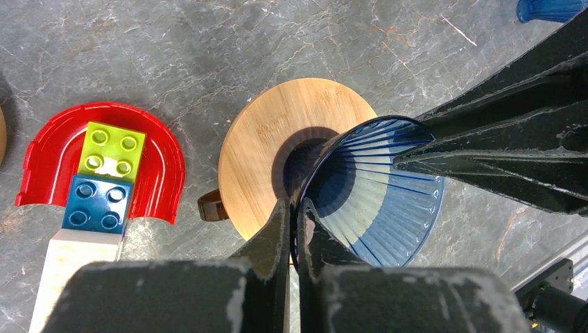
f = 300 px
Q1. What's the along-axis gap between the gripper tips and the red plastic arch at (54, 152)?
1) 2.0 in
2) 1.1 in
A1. 1) 2.0 in

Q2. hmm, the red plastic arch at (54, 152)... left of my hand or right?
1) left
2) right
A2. 1) left

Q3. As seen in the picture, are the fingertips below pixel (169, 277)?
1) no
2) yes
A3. 1) no

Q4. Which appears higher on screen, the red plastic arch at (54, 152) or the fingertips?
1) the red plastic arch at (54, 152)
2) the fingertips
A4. 1) the red plastic arch at (54, 152)

